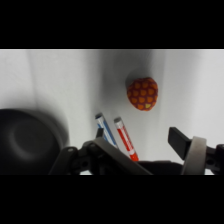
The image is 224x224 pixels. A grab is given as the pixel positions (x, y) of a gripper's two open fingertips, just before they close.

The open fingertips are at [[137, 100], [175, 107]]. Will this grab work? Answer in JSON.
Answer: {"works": false, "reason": "finger_hits_object"}

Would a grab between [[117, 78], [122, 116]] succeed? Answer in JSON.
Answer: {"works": false, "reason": "misses"}

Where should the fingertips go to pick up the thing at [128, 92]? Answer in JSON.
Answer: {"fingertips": [[132, 112], [148, 71]]}

